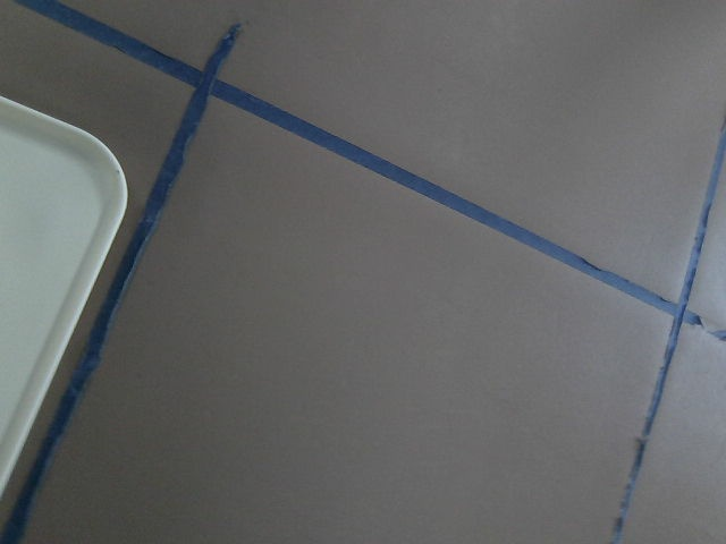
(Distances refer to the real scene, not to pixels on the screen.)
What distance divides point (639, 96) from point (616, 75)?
2.8 cm

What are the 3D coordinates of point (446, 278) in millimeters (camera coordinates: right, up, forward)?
(55, -2, 353)

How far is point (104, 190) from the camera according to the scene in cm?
27.3

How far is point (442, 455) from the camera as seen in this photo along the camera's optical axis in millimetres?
353

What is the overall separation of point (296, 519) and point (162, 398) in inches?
4.30

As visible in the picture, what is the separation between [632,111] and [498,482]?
301 mm

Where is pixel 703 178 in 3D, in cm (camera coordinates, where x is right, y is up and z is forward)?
(28.7, 8.2, 44.4)

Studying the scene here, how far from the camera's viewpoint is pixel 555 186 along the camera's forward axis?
0.39 metres

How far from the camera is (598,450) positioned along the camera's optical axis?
402 mm

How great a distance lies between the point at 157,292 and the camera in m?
0.29

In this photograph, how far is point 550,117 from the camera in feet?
1.26

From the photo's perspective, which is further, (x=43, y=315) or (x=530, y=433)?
(x=530, y=433)

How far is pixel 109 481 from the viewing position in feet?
0.92

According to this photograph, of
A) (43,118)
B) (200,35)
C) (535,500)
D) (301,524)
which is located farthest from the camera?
(535,500)

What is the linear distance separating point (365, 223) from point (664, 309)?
0.27 metres

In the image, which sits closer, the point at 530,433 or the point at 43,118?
the point at 43,118

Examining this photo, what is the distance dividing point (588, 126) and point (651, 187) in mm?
78

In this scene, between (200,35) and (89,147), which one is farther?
(200,35)

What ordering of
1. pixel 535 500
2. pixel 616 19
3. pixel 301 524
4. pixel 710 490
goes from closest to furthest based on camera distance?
pixel 301 524
pixel 535 500
pixel 616 19
pixel 710 490

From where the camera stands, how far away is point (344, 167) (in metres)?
0.33

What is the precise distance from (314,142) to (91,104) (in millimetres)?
122

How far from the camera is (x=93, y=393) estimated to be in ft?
0.91

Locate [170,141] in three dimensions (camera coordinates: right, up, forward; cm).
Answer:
(-10.6, 7.4, 29.0)
